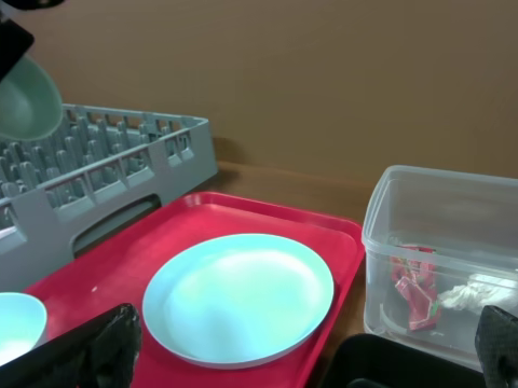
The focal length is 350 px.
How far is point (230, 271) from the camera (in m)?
0.396
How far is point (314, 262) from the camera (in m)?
0.395
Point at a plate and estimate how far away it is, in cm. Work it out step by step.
Pixel: (239, 295)
Endpoints: (142, 301), (331, 301)
Apparent size = 331 - 142 = 189 px
True size ≈ 17.9 cm
Distance = focal length × true size / apparent size = 350 × 17.9 / 189 = 33.1 cm
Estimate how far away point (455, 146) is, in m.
0.556
